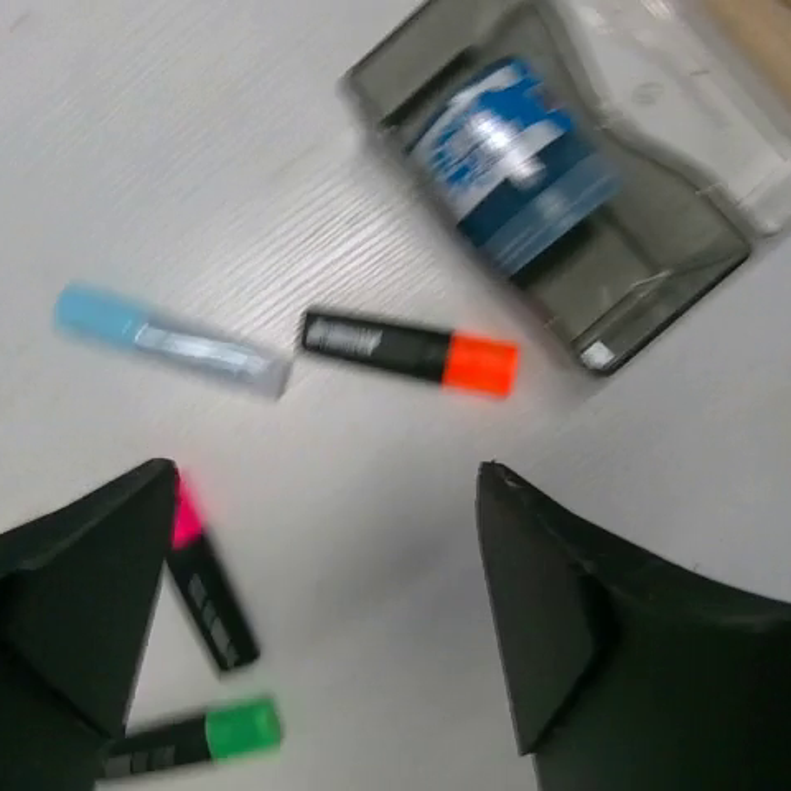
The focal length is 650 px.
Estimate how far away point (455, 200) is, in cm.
27.2
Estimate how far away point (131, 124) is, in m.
0.327
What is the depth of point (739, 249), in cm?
24.9
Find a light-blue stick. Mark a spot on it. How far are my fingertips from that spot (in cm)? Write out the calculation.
Where the fingertips would meet: pixel (323, 474), depth ≈ 14.9 cm
Light-blue stick: pixel (170, 338), depth ≈ 32.2 cm
Ahead = object depth - fingertip depth = 32.2 - 14.9 = 17.3 cm
Right of the fingertips ≈ -8.2 cm
Down from the fingertips ≈ -4.8 cm
Total distance = sqrt(ahead^2 + right^2 + down^2) = sqrt(17.3^2 + (-8.2)^2 + (-4.8)^2) = 19.7 cm
